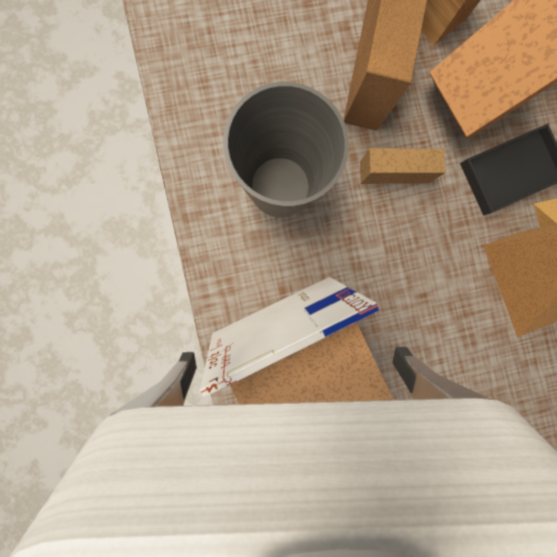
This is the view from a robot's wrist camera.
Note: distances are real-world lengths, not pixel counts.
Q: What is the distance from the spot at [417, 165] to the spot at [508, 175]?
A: 11.4 cm.
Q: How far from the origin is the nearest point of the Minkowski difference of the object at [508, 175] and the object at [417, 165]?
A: 3.4 cm.
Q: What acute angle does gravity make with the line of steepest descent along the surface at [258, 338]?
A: 14 deg.
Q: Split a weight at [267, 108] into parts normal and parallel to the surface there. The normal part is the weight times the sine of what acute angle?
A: 9 deg.
